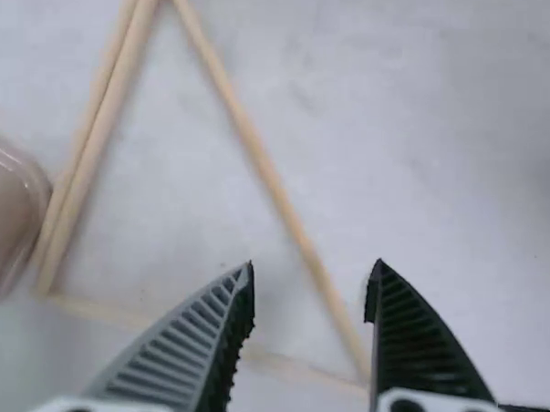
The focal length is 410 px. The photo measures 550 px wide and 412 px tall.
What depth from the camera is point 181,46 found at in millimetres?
154

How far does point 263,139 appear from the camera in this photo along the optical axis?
0.161m

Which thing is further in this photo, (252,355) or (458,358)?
(252,355)

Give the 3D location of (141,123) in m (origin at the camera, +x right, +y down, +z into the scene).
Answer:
(-0.053, -0.033, 0.165)

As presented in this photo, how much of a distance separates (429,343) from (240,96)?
4.27 inches

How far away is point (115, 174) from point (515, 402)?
20.2 centimetres

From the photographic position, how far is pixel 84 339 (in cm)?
19.6

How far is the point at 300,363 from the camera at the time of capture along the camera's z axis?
0.606 feet

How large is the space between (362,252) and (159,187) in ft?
0.291

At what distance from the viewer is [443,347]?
0.299 ft

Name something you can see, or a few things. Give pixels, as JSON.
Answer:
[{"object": "single chopstick", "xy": [269, 177]}]

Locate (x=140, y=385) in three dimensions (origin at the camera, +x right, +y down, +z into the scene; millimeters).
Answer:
(-28, 37, 84)

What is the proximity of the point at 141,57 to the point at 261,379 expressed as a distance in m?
0.146

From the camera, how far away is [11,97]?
16.3cm

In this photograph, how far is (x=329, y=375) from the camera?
0.610 ft

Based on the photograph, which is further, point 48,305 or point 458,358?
point 48,305

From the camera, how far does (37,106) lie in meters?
0.163
